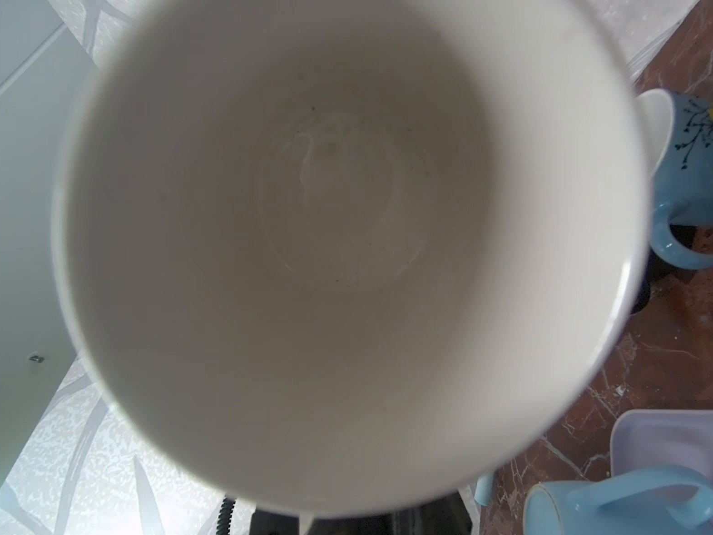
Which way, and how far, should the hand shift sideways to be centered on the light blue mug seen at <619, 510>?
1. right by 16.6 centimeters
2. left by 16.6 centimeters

1

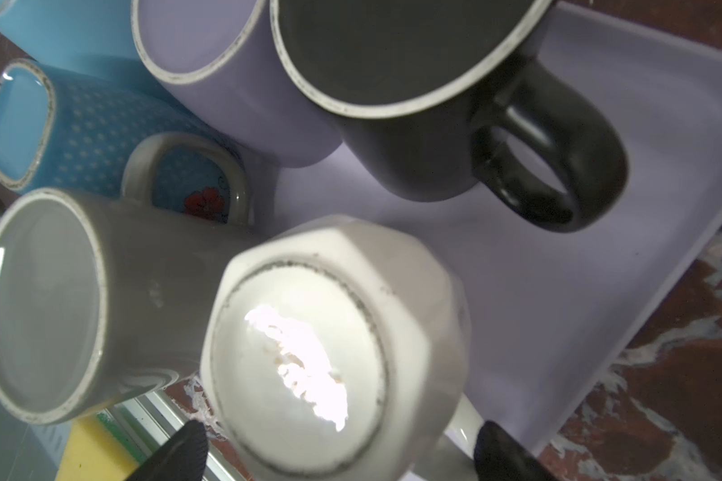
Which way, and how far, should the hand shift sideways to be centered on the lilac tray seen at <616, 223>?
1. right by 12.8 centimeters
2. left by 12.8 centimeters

1

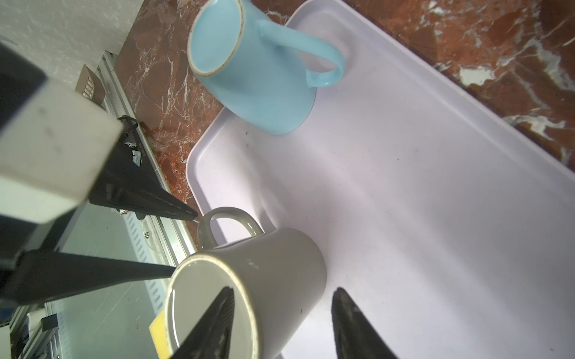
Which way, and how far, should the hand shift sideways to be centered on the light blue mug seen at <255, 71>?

left by 1.6 centimeters

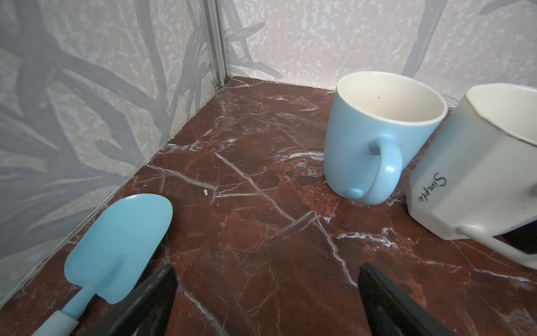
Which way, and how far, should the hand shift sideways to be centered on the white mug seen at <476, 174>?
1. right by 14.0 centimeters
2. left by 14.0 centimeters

1

